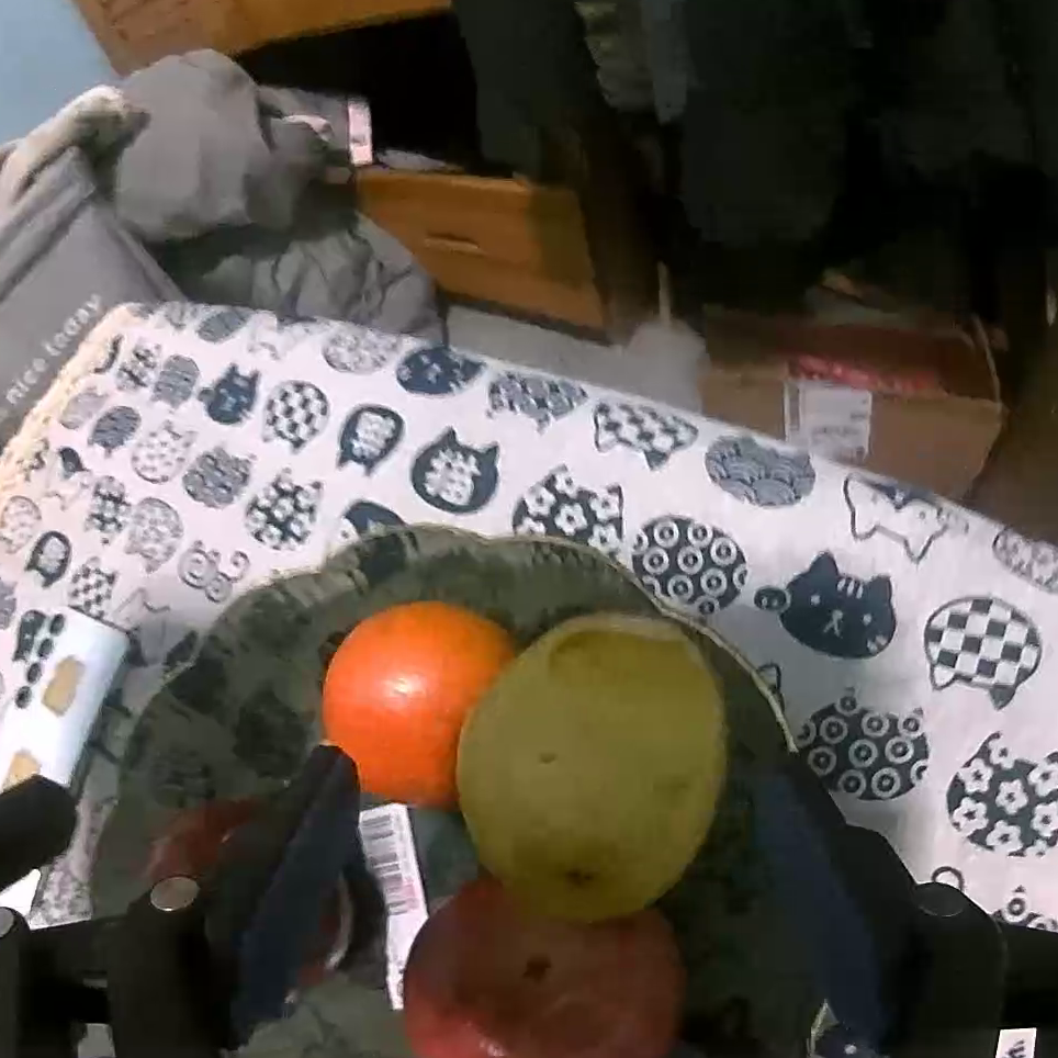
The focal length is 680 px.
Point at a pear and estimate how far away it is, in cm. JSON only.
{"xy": [592, 768], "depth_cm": 13.4}
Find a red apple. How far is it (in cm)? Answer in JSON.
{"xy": [530, 1011], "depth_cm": 13.4}
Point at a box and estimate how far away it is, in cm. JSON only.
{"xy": [885, 392], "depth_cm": 48.6}
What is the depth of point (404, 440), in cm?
27.5
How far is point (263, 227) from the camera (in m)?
0.603
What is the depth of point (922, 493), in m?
0.216
